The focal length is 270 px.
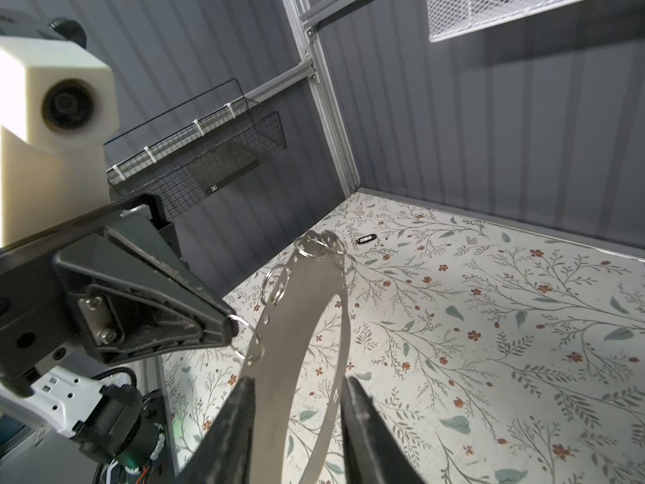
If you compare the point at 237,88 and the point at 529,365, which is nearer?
the point at 529,365

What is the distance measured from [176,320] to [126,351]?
2.9 centimetres

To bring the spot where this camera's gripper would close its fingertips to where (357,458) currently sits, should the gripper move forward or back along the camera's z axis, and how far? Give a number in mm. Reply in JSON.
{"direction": "back", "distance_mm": 23}

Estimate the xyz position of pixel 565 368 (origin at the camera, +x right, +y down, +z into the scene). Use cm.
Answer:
(30.0, 14.7, 37.2)

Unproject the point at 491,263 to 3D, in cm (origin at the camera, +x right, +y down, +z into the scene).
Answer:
(30.1, 3.6, 52.1)

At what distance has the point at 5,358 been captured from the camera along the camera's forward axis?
10.4 cm

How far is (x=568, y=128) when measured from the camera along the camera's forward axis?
17.86 inches

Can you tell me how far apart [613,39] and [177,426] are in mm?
841

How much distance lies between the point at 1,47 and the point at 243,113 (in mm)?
648

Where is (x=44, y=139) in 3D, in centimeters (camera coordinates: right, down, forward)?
(-10.6, -3.7, 9.3)

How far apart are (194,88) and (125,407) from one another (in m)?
0.614

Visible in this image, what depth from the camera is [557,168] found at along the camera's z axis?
496 millimetres

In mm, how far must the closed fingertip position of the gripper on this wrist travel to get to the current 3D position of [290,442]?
386

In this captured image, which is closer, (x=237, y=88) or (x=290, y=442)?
(x=290, y=442)

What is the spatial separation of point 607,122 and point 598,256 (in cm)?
18.7

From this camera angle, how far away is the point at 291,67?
0.732 m

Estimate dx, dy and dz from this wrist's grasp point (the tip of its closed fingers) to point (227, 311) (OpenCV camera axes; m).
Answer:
(-0.033, -0.019, 0.024)

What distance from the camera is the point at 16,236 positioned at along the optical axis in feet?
0.364

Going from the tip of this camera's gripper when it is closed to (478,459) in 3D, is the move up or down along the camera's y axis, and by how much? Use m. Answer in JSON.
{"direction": "down", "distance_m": 0.183}

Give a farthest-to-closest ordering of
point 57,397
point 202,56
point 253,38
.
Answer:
point 253,38, point 202,56, point 57,397

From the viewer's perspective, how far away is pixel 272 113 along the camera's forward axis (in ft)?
1.894

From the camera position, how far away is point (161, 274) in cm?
11.9

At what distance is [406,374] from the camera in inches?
16.71

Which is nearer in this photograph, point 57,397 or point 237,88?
point 57,397

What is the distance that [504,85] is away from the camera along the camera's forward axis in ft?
1.570

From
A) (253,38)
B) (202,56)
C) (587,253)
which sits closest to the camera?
(587,253)

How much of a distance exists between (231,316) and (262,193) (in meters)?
0.699
